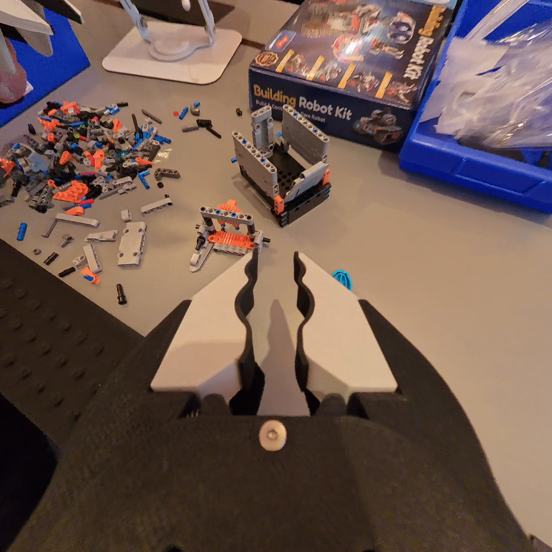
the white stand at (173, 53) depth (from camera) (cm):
41
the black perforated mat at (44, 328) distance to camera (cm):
22
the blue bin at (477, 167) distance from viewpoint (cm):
25
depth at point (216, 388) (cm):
7
